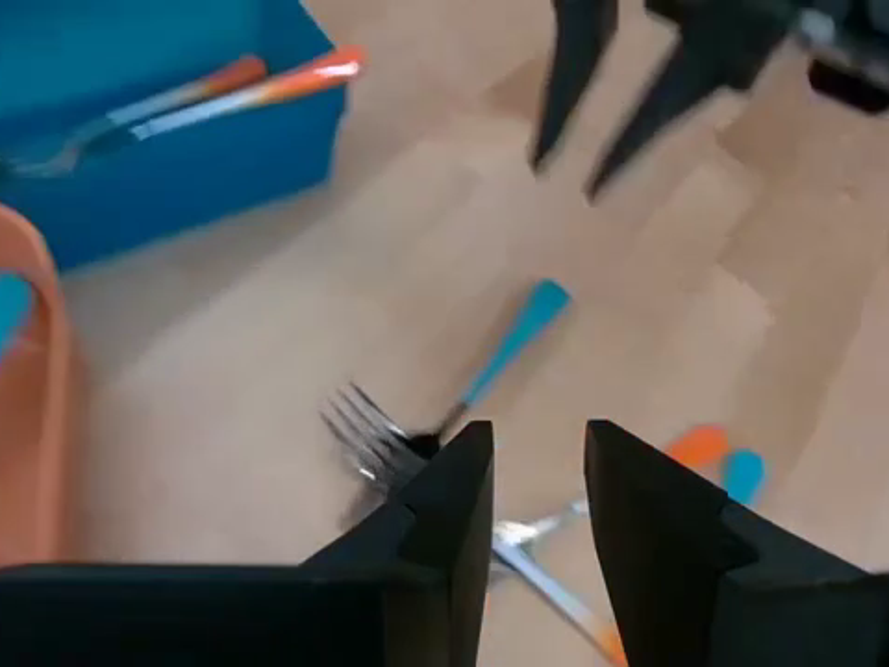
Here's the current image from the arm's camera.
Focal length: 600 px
If the handle seen at x=547, y=299 is ranked as more distant from the camera than the slim blue-handled utensil seen at x=0, y=304, is that ranking correct or wrong?
correct
Sharing only one half of the picture, left or right, which half would mostly show the slim blue-handled utensil seen at x=0, y=304?
left
To slide the handle seen at x=547, y=299 until it touches the slim blue-handled utensil seen at x=0, y=304, which way, right or left, must the handle seen at x=547, y=299 be pushed as seen in the image?
left
